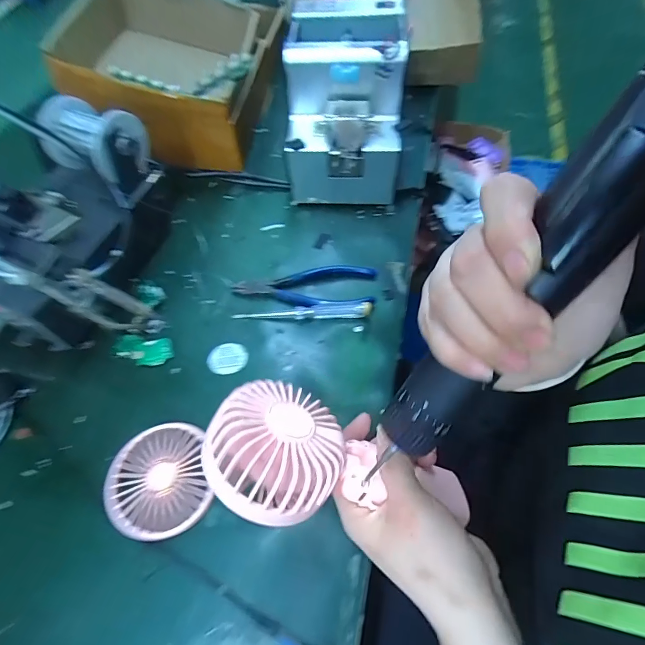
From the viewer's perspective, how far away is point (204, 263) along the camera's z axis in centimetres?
43.0

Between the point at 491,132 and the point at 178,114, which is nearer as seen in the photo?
the point at 178,114

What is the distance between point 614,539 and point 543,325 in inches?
5.18

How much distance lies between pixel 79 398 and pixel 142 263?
15.7 cm

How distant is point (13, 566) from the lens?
305mm

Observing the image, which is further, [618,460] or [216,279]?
[216,279]

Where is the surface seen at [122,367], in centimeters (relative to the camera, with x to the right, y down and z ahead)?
(-19.4, 4.4, 37.1)

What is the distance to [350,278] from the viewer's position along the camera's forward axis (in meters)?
0.422

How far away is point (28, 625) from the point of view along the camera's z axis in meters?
0.287

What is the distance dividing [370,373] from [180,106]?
355mm

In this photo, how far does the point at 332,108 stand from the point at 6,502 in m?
0.483

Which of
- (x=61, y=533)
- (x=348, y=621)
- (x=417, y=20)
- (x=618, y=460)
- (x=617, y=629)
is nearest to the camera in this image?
(x=617, y=629)

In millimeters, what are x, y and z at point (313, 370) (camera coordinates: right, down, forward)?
(-9, 47, 373)

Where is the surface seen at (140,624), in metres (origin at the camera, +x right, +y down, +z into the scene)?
(-0.134, 0.222, 0.281)

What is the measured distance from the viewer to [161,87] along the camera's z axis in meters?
0.488

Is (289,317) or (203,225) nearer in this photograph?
(289,317)

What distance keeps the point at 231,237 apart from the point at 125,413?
22.5 centimetres

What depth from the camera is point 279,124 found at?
52.8 cm

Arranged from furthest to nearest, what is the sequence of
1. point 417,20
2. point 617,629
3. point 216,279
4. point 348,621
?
point 417,20, point 216,279, point 348,621, point 617,629

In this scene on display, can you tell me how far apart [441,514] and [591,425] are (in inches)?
4.07

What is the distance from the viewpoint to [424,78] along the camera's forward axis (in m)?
0.577

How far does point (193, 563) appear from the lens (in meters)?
0.296

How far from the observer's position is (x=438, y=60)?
551 mm
